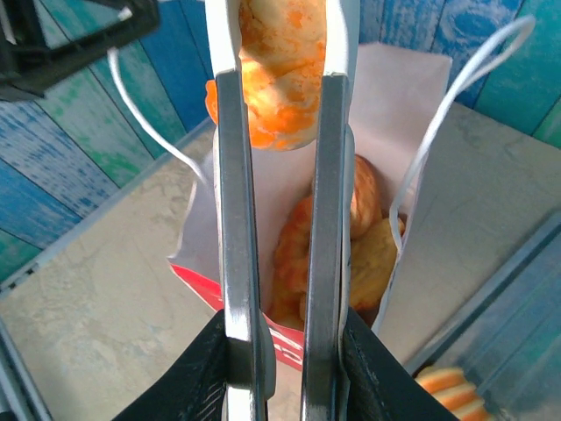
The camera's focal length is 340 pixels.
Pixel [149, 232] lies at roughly 51.1 cm from the camera.
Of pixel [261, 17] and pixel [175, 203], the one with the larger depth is pixel [175, 203].
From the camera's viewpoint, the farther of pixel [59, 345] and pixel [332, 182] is pixel [59, 345].
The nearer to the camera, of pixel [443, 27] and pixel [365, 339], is pixel [365, 339].
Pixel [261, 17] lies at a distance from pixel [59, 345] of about 50.1 cm.
